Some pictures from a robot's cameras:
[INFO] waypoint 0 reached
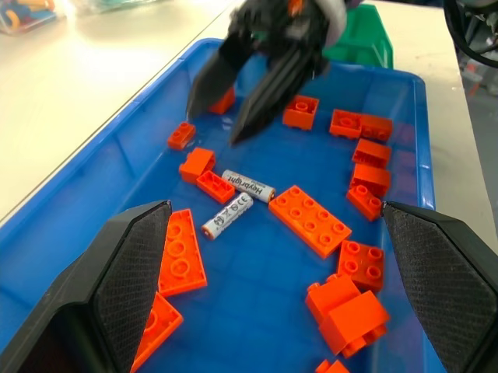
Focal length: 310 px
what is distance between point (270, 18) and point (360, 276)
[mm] 177 mm
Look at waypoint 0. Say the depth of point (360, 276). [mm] 202 mm
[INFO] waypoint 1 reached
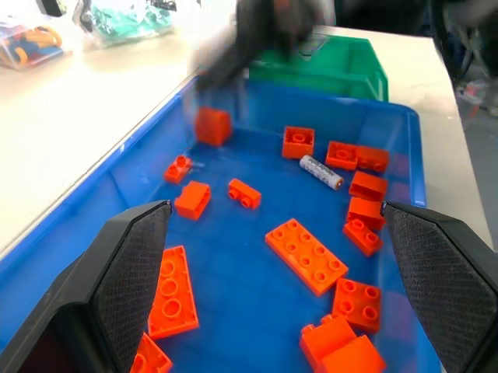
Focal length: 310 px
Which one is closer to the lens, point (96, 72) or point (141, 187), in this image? point (141, 187)
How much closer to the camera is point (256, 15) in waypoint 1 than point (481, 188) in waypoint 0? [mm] 47 mm
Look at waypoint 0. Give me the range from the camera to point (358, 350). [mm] 165 mm
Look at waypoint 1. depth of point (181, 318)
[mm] 194 mm
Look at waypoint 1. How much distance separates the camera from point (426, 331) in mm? 76 mm
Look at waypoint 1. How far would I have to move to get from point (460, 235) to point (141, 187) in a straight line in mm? 243 mm
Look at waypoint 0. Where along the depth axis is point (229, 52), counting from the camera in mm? 230 mm
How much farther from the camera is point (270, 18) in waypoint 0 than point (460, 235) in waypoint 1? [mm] 119 mm
